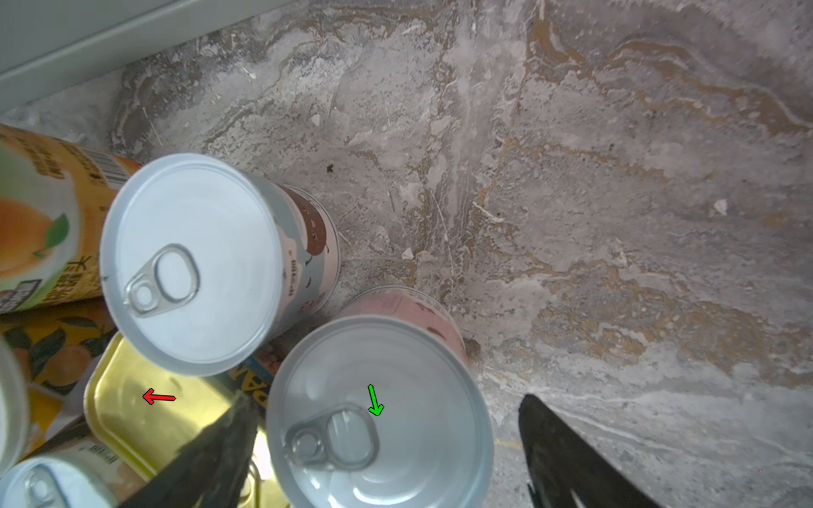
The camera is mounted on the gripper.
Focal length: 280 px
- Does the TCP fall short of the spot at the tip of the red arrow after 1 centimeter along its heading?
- Yep
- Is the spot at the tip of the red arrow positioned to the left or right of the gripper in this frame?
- Left
